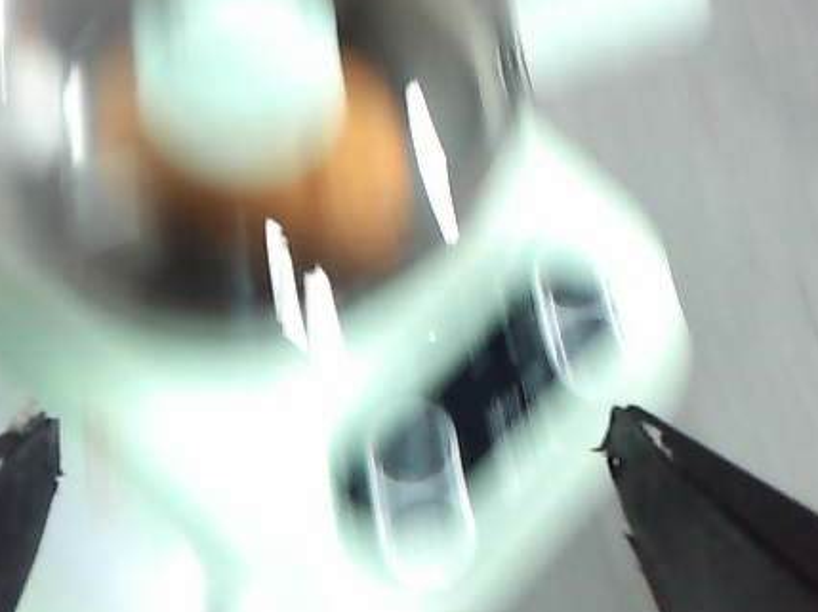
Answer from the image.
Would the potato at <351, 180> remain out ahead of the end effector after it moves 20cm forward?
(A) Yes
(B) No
(B)
